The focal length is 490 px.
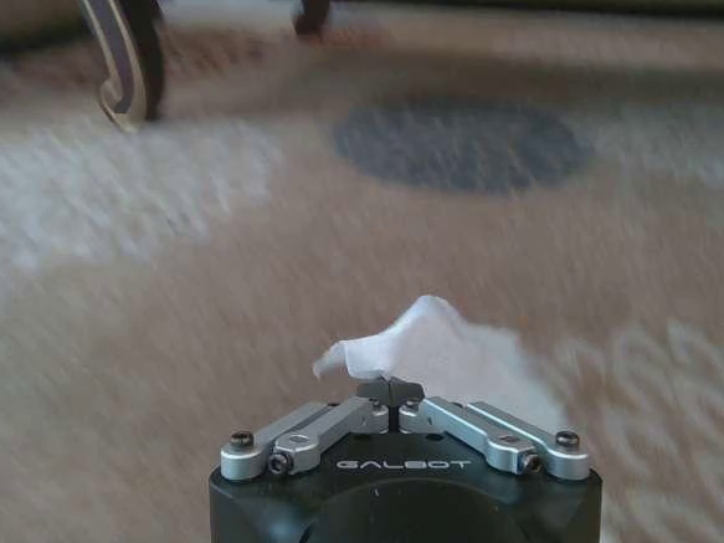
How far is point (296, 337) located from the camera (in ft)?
1.25

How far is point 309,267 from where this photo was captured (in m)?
0.46

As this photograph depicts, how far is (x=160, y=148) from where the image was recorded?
67.7cm

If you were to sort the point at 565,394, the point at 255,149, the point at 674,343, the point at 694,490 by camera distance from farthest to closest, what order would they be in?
the point at 255,149
the point at 674,343
the point at 565,394
the point at 694,490

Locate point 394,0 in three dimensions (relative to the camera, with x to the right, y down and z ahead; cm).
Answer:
(10.8, -90.6, 162.9)

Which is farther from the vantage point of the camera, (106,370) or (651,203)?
(651,203)

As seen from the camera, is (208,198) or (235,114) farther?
(235,114)

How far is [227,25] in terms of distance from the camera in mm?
1366

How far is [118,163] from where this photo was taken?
0.64 meters

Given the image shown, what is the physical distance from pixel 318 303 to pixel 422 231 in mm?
151

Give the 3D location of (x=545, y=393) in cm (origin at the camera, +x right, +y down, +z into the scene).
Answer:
(12.8, 8.5, 33.5)

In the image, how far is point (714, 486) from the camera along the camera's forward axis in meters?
0.28

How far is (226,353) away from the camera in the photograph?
36.6 centimetres

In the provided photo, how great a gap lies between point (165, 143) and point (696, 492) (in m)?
0.70

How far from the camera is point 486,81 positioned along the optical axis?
3.039 ft

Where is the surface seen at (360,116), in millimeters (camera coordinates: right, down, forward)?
(-2, -248, 779)

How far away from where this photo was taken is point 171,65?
1026 millimetres

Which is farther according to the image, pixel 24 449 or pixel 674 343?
pixel 674 343

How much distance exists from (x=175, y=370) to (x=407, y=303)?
190 mm

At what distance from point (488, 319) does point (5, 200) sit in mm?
552

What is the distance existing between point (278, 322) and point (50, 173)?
42.8cm

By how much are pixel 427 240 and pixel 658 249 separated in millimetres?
230

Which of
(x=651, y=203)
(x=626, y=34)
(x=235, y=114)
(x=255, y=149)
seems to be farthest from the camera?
(x=626, y=34)
